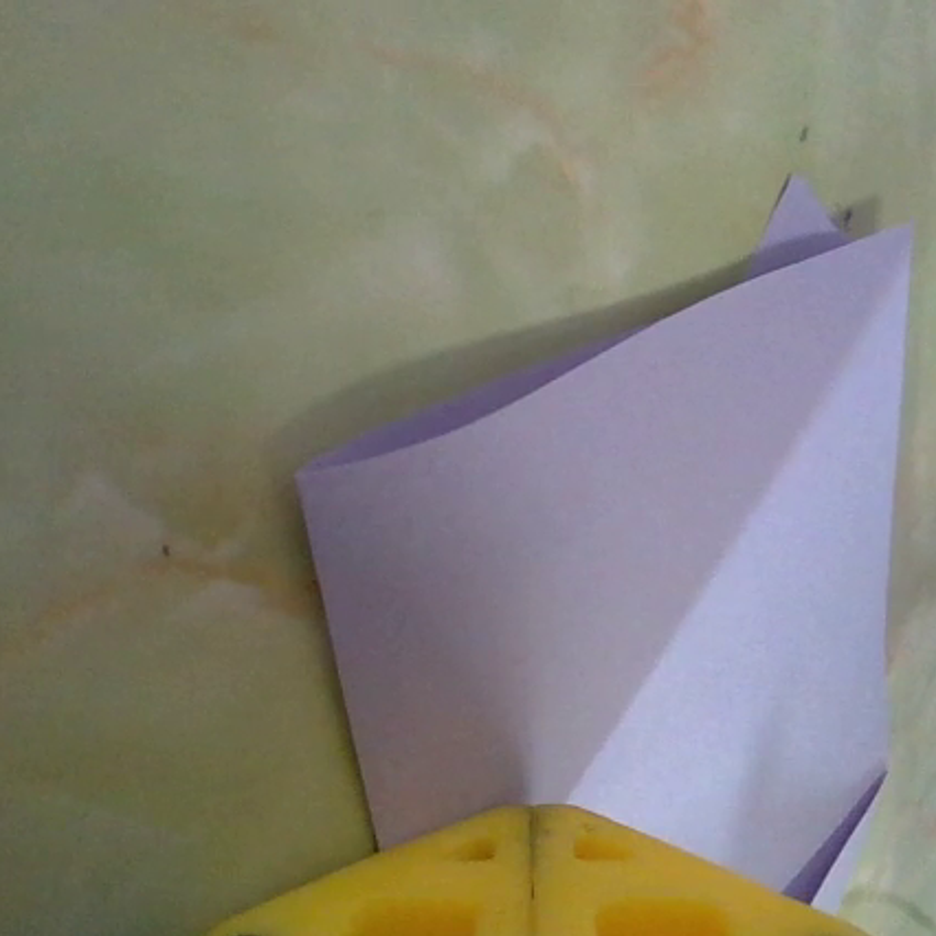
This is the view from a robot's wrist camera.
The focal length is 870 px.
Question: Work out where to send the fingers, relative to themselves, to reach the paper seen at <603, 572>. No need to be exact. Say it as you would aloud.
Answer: Right one centimetre, up two centimetres, forward one centimetre.

